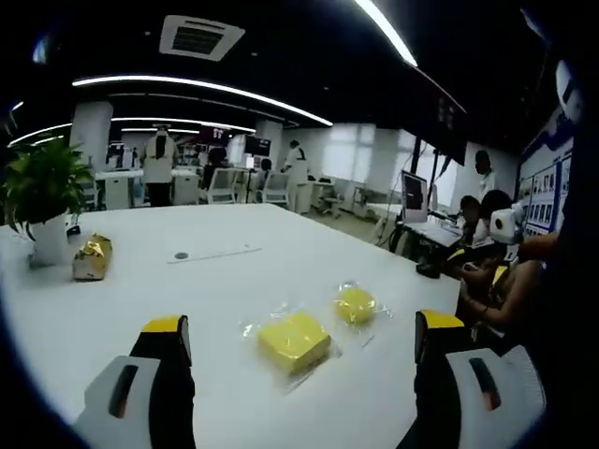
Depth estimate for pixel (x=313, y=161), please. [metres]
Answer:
5.957 metres
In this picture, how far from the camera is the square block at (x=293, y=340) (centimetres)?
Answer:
23.8 centimetres
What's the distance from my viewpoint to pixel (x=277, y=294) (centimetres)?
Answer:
40.1 centimetres
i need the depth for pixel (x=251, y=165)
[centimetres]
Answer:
362.7 centimetres
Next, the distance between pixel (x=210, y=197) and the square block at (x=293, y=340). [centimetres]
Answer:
254.9 centimetres
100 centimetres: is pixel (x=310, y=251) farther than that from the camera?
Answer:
no
